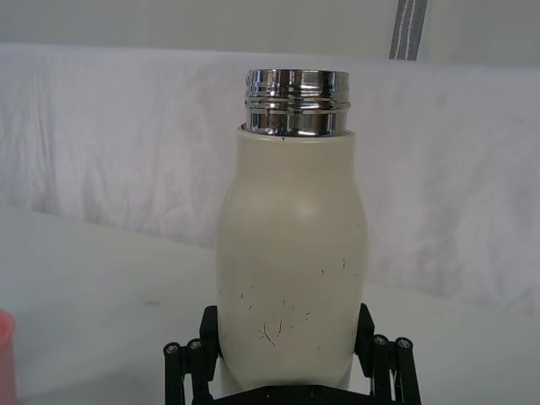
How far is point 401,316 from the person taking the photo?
1.328 feet

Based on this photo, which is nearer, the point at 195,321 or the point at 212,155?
the point at 195,321

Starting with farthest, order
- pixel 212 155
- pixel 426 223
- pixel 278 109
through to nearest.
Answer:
pixel 212 155, pixel 426 223, pixel 278 109

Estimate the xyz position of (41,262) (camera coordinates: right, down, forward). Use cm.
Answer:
(-32.6, 7.7, 46.3)

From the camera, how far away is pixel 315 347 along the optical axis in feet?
0.46

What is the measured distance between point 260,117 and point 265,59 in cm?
42.4

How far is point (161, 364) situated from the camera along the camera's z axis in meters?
0.31

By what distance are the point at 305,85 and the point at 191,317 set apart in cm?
32.5

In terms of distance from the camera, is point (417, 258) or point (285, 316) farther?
point (417, 258)

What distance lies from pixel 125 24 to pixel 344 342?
0.89m

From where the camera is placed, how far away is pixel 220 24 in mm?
723

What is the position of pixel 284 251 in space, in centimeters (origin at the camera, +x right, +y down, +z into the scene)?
(0.4, 1.6, 12.3)

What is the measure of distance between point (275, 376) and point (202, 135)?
1.550 feet

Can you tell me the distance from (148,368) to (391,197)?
0.39 metres

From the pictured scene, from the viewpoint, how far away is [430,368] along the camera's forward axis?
12.84 inches

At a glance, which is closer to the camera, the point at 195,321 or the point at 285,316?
the point at 285,316

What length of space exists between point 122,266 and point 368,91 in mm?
428

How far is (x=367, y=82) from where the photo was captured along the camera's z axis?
0.47m

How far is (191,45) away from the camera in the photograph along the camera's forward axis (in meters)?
0.75

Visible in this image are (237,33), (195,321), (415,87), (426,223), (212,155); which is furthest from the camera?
(237,33)

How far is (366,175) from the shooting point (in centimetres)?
49.8

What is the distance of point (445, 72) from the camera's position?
44.2 cm

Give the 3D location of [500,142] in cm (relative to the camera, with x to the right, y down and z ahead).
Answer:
(30.4, -8.8, 44.1)
